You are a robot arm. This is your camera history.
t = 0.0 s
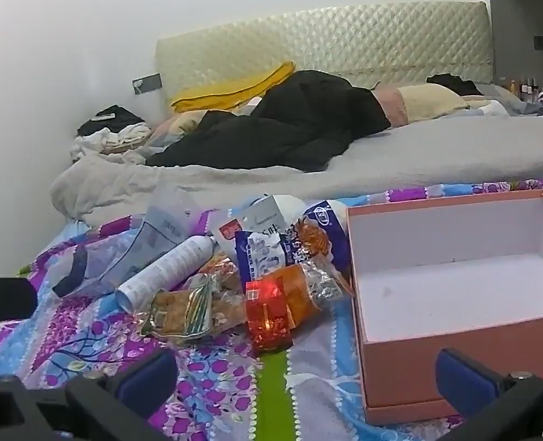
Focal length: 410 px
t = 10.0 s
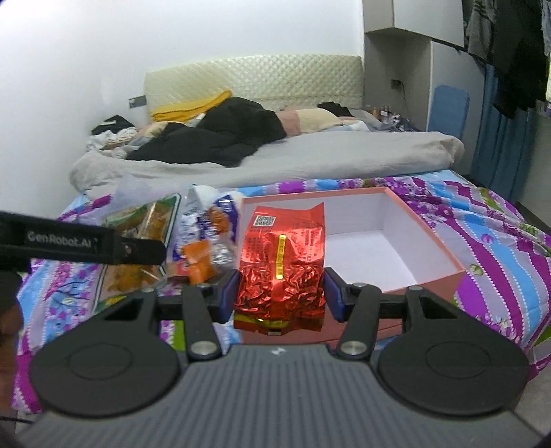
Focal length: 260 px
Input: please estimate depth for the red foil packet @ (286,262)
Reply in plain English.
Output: Its depth is about 13.7 cm.
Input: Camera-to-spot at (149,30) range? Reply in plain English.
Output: 151.3 cm from the camera.
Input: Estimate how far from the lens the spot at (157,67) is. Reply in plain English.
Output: Looks like 169.7 cm.
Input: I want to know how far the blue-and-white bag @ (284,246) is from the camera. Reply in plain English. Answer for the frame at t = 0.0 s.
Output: Maybe 60.6 cm.
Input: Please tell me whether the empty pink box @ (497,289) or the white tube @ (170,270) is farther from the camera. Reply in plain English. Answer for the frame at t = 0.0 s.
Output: The white tube is further.
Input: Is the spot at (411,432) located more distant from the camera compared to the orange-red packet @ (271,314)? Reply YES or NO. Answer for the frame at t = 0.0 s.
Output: NO
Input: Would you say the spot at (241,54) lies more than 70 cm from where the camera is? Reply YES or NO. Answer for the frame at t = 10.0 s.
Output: YES
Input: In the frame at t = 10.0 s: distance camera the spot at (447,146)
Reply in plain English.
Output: About 94.9 cm.
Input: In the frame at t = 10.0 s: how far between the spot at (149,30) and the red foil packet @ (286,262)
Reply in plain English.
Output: About 234.4 cm.
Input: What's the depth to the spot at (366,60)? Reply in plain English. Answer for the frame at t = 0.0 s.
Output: I'd say 195.1 cm.
